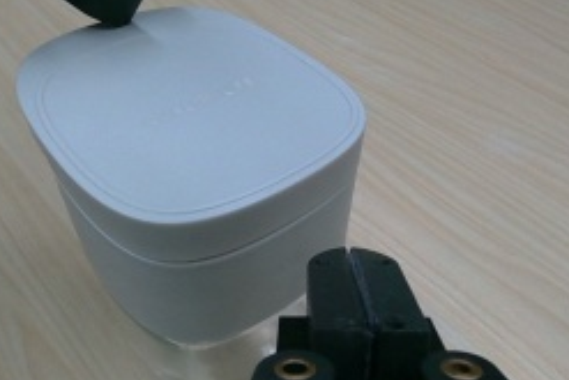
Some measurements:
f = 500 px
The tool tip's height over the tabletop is 3.9 inches.
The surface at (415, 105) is 0.0 inches above the tabletop.
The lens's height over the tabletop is 7.5 inches.
